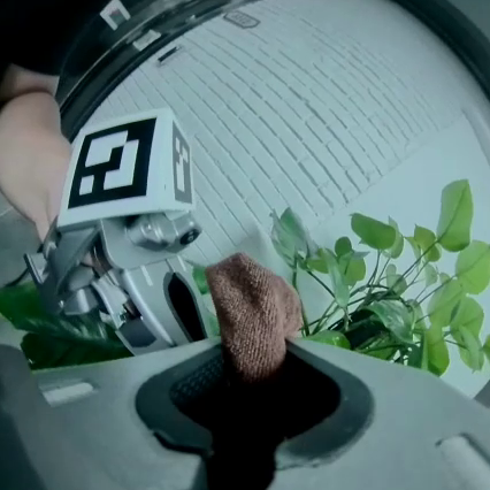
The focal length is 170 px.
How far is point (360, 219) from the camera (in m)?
0.33
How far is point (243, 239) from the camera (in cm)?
64.7
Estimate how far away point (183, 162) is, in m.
0.11
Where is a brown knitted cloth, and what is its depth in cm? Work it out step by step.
Pixel: (259, 308)
Opposite edges: (245, 256), (272, 375)
Size in the image = sqrt((272 - 245)**2 + (375 - 256)**2) = 122 px
Real size ~ 6.6 cm
Depth = focal length * real size / size in the image = 170 * 6.6 / 122 = 9.2 cm
